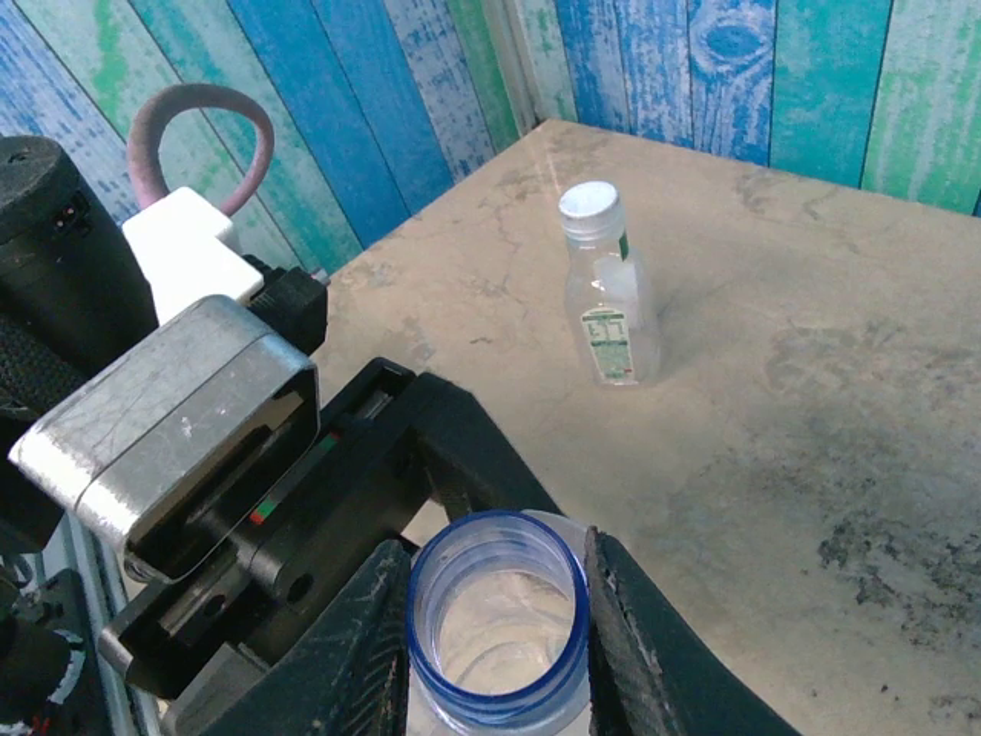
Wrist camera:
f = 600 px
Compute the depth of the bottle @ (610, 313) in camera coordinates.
Looks like 16.4 in.
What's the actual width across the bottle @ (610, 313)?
Roughly 2.2 in.
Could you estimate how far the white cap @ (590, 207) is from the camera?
Its depth is about 14.7 in.
